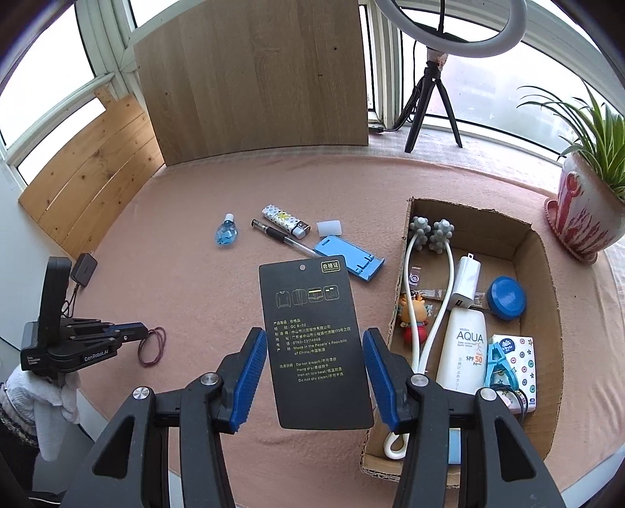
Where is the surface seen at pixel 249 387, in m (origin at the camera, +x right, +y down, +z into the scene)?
(-0.025, 0.044, 0.082)

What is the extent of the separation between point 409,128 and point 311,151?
248 mm

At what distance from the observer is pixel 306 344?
0.121 m

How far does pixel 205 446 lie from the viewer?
4.6 centimetres

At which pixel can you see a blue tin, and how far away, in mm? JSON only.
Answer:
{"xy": [507, 298], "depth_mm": 197}

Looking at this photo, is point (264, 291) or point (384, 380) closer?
point (384, 380)

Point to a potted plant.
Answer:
[586, 219]

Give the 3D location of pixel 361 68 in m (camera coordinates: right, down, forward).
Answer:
(0.086, -0.364, 0.311)

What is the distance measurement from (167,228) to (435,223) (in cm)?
43.0

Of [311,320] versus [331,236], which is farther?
[331,236]

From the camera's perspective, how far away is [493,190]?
0.315 meters

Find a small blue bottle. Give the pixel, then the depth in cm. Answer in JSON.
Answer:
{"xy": [227, 235], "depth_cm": 31.9}

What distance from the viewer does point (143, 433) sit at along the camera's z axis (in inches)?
1.72

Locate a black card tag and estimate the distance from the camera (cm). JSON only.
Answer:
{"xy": [313, 344], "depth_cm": 12.1}

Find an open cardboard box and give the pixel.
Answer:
[543,254]

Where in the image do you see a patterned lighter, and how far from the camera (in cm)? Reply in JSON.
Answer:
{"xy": [285, 221], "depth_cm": 31.9}

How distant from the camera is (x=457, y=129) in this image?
14.69 inches

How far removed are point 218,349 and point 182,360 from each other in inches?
2.08

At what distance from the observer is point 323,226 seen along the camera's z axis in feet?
0.990

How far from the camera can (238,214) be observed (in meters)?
0.361

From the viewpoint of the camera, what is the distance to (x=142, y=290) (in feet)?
1.017

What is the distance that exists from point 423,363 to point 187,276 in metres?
0.309
